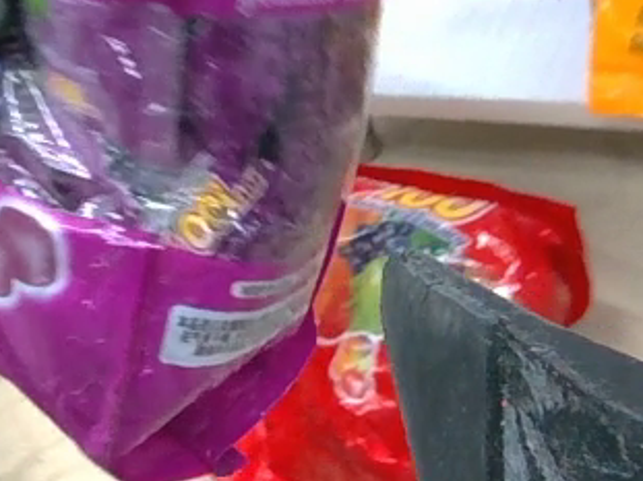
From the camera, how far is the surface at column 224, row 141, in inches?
roughly 6.5 inches
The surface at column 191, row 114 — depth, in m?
roughly 0.161 meters
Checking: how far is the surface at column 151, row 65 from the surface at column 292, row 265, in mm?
roughly 52 millimeters
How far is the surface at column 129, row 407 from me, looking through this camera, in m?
roughly 0.177 meters
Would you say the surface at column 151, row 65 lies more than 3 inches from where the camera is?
yes
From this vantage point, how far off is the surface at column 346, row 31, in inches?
roughly 6.7 inches
